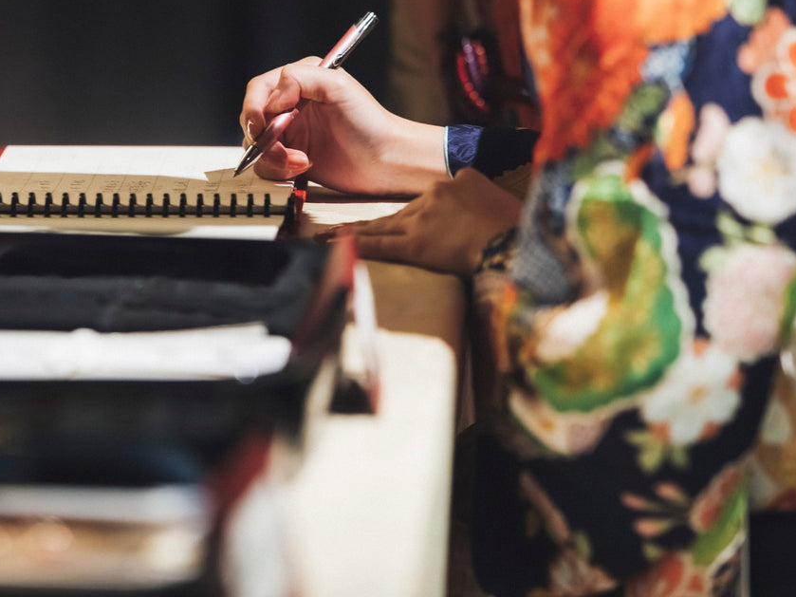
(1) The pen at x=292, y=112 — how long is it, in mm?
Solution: 142 millimeters
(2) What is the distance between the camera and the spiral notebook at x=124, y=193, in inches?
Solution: 33.6 inches
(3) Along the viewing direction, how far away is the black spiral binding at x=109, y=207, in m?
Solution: 0.817 meters
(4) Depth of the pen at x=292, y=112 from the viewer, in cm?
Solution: 89.9 centimeters
